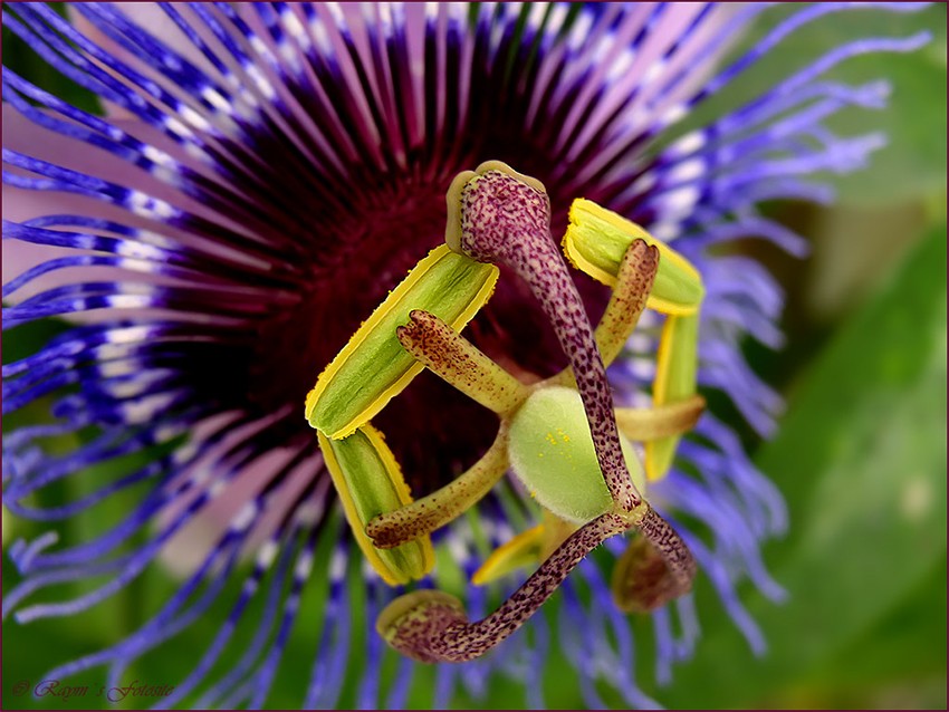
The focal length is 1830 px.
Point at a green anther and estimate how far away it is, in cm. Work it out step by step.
Pixel: (382, 346)
Opposite edges: (313, 426), (471, 261)
Span in the image = sqrt((471 - 313)^2 + (426 - 261)^2) = 228 px
True span ≈ 1.2 cm
Depth = focal length * true span / span in the image = 1830 * 1.2 / 228 = 9.6 cm
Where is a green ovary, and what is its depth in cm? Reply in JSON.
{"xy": [563, 456], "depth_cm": 9.3}
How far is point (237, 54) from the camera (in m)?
0.102
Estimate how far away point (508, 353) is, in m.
0.104
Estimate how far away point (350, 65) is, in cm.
10.8
